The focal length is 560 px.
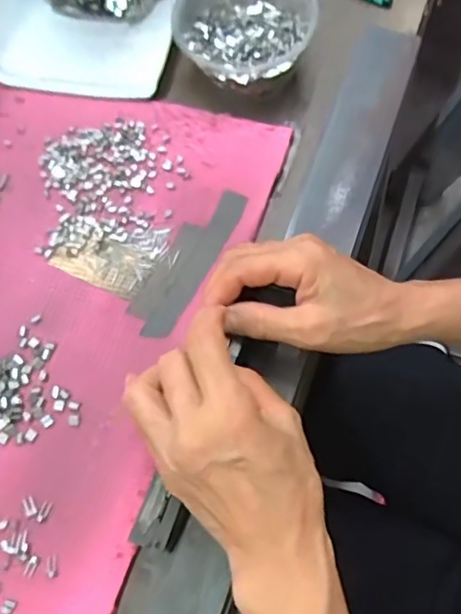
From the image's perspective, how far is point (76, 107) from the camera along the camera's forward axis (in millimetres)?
472

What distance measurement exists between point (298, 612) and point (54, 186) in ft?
1.115

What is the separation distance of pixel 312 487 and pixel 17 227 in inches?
11.47

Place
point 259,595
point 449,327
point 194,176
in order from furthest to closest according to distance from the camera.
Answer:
point 194,176 > point 449,327 > point 259,595

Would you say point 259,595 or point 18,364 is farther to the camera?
point 18,364

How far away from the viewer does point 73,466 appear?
13.96 inches

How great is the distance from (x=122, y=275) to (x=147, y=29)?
23.1cm

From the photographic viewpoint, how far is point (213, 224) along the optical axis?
411mm

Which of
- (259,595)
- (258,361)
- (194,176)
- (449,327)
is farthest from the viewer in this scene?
(194,176)

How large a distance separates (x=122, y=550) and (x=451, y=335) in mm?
238

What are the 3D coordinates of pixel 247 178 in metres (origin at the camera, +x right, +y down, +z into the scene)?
(0.013, -0.094, 0.421)

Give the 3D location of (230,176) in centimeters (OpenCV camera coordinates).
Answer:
(0.1, -9.5, 42.3)

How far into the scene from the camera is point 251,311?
0.335m

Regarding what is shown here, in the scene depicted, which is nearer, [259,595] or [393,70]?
[259,595]

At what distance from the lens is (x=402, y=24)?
1.623 feet

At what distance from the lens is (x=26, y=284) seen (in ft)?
1.353

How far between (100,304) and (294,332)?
14.7cm

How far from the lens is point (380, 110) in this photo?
0.438 metres

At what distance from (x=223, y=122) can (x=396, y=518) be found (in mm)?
382

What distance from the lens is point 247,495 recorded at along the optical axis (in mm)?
262

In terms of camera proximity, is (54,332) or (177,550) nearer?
(177,550)

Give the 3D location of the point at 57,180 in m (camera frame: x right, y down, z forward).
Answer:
(-0.128, -0.094, 0.442)

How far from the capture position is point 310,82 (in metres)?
0.465
